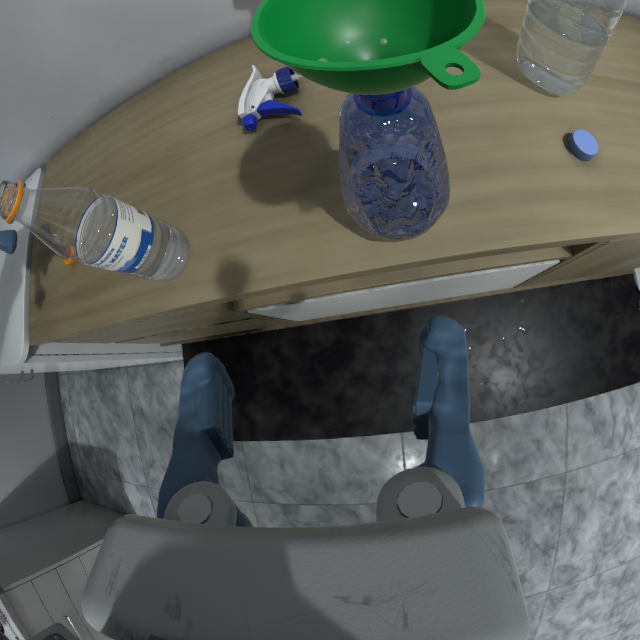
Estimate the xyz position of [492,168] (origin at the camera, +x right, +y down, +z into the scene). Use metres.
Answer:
(0.163, -0.144, 0.257)

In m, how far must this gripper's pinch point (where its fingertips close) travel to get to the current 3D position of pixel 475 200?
0.233

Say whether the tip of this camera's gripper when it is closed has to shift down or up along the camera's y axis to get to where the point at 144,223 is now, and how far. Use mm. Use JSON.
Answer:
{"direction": "up", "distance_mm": 103}

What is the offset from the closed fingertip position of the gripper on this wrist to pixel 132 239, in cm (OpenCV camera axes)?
(-16.5, -8.5, 12.7)

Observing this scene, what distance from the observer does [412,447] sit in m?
1.012

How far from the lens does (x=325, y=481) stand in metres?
1.081

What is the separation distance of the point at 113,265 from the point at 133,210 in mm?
53

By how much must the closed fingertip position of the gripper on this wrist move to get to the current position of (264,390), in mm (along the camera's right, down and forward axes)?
(-128, 147, 610)

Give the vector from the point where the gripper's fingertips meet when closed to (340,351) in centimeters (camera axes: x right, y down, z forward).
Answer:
(4.3, 5.2, 57.0)

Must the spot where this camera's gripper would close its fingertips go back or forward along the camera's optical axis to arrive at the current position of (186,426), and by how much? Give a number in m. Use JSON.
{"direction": "back", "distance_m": 0.031}

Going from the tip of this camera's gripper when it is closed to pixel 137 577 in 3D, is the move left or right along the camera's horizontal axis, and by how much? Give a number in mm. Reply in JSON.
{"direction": "left", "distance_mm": 30}

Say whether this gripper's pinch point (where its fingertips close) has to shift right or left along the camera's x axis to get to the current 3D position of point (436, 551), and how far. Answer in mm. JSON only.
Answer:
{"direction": "right", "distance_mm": 16}

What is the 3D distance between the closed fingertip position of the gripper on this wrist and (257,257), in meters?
0.215

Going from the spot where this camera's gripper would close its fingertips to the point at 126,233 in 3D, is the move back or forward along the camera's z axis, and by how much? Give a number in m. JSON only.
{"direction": "forward", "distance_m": 0.119}

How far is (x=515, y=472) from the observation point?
2.975 ft

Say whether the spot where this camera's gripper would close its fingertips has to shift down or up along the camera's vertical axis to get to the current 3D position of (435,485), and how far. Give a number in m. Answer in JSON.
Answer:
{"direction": "down", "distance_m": 0.019}

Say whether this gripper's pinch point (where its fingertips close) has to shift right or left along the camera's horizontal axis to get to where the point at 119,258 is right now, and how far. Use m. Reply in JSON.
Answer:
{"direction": "left", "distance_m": 0.177}

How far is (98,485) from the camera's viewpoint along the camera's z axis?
1.408m

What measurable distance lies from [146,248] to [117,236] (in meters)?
0.038

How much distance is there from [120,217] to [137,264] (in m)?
0.053
